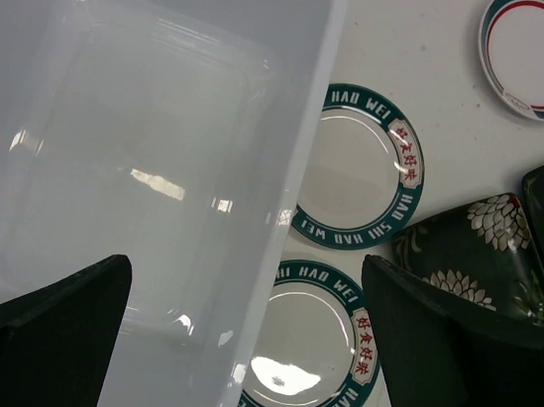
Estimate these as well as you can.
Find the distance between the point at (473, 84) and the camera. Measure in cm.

Around 53.2 cm

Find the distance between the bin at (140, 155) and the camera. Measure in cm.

Around 42.3 cm

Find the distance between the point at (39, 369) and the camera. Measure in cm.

Around 8.6 cm

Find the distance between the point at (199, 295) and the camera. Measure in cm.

Around 42.0 cm

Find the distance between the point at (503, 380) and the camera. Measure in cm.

Around 6.4 cm

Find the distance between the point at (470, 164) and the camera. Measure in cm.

Around 51.6 cm

